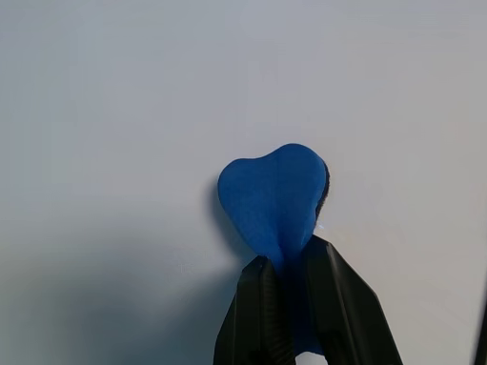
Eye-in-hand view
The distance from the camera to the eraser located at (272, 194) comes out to 13.0 centimeters.
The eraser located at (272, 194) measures 3.8 centimeters across.
